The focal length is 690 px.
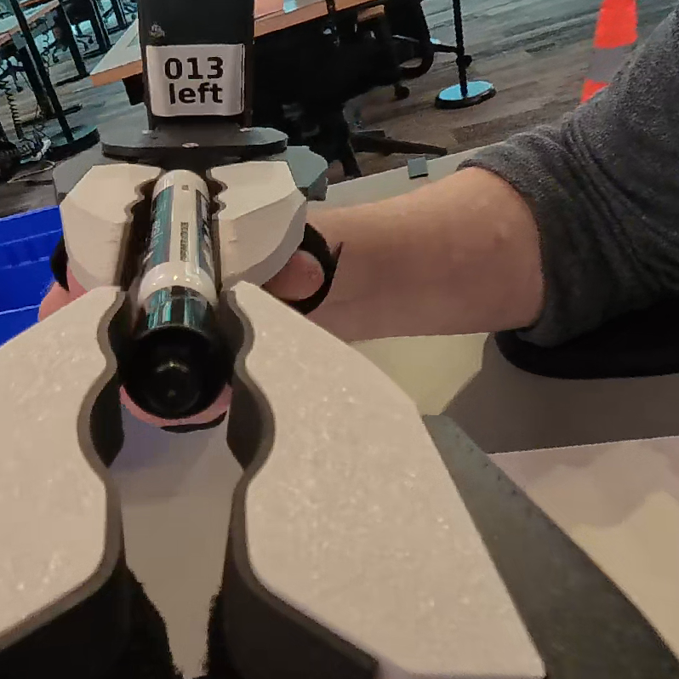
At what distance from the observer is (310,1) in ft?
5.551

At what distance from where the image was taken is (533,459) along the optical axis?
1.392ft

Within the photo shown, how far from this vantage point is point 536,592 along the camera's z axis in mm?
76

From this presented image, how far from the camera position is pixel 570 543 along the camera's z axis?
0.274 feet

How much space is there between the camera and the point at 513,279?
429 mm

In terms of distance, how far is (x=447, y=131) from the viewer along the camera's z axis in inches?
114.46

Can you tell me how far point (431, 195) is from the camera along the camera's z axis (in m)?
0.419

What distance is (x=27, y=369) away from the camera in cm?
9.3

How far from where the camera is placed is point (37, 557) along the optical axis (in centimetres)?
6.6
